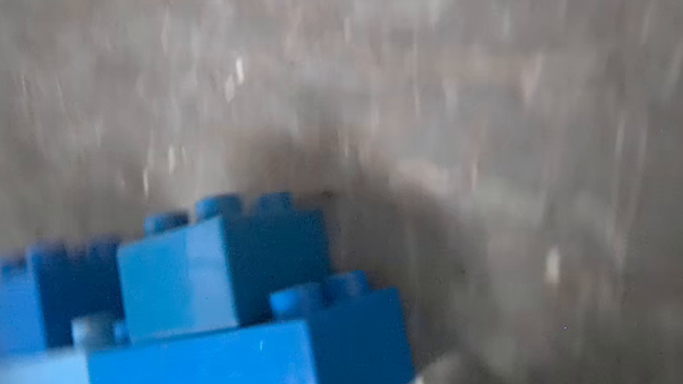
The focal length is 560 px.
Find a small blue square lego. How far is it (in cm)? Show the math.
Position in the image: (200, 276)
Edges: (120, 277), (328, 246)
Apparent size = sqrt((328 - 120)^2 + (277 - 246)^2) = 210 px
Real size: about 4.2 cm
Depth = focal length * real size / apparent size = 560 * 4.2 / 210 = 11.2 cm
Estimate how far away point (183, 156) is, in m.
0.151
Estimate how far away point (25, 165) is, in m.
0.192
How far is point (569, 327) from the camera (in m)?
0.100
